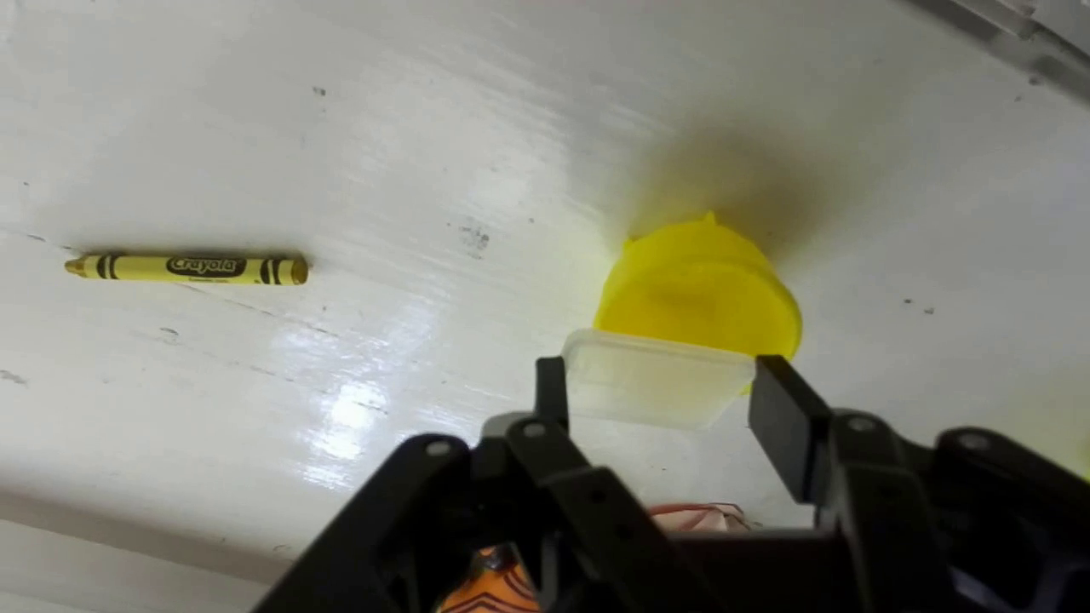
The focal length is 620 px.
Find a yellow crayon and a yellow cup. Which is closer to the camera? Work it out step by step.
Yellow crayon: at (187, 268), depth ≈ 21.6 cm
Yellow cup: at (694, 298), depth ≈ 19.1 cm
Comparison: 19.1 < 21.6
Closer: yellow cup
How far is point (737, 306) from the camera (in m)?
0.188
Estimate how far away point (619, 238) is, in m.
0.201
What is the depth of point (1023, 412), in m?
0.240
